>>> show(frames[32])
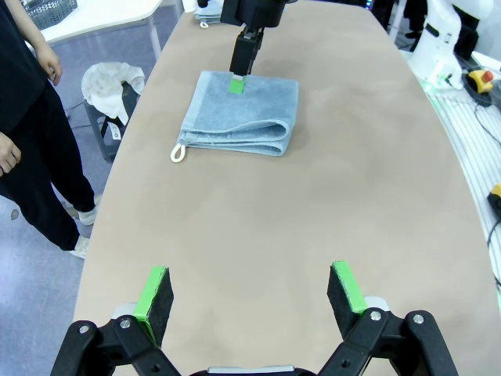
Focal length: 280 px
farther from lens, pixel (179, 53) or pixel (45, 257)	pixel (45, 257)
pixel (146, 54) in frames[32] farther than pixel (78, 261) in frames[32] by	947 mm
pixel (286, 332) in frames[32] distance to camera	292 mm
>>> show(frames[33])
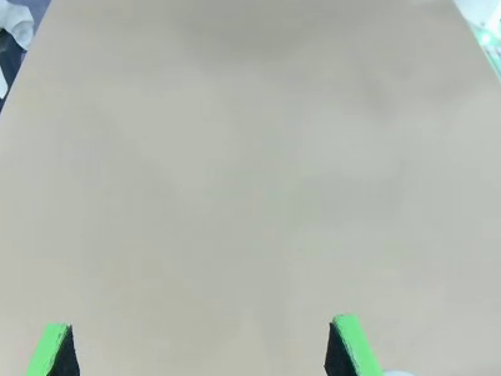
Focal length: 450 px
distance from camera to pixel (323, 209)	396 mm
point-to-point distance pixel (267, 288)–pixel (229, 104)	199 mm
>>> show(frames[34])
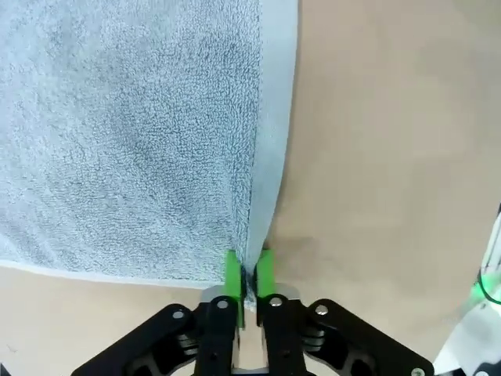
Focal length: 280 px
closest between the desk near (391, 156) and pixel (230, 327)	pixel (230, 327)
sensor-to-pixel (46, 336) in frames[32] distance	1025 mm
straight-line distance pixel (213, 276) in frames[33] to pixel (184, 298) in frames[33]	29 mm
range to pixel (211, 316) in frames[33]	334 mm
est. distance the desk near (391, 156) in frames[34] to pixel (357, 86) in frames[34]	40 mm
